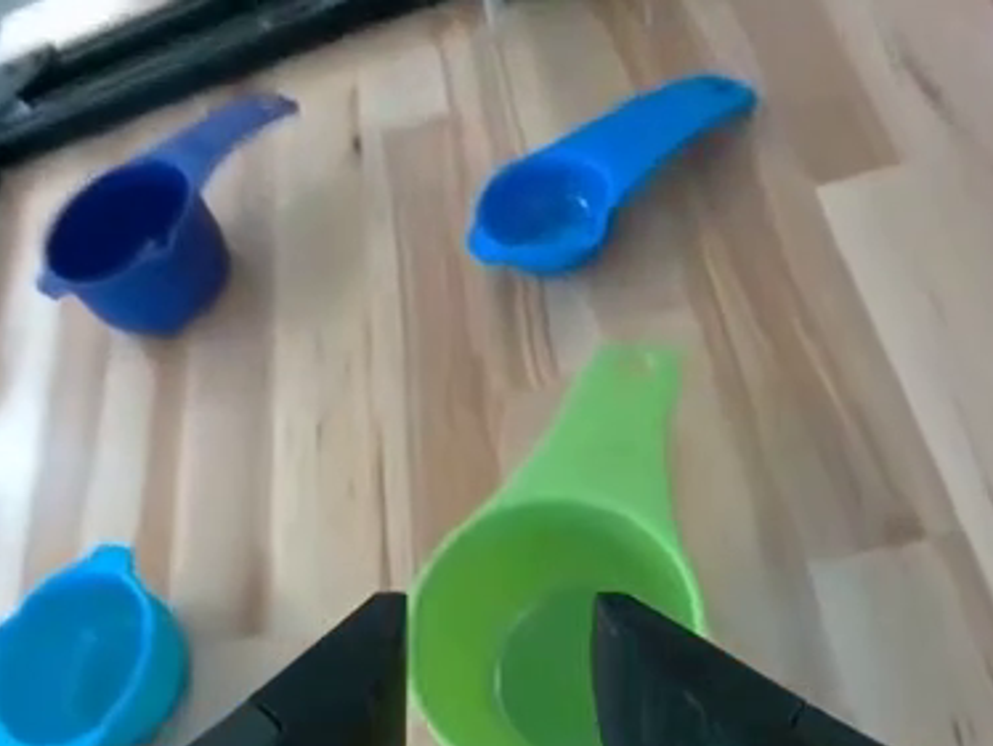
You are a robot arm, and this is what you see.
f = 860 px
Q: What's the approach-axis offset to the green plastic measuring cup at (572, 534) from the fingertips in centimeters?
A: The gripper's remaining advance to be level with the green plastic measuring cup at (572, 534) is 13.2 centimeters.
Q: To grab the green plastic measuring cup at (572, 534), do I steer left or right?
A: Compared with the jaws, the green plastic measuring cup at (572, 534) is off to the right.
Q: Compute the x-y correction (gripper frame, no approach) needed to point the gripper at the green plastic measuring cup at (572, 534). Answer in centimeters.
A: The in-plane displacement from the gripper axis to the green plastic measuring cup at (572, 534) amounts to 2.9 centimeters right and 4.3 centimeters down.
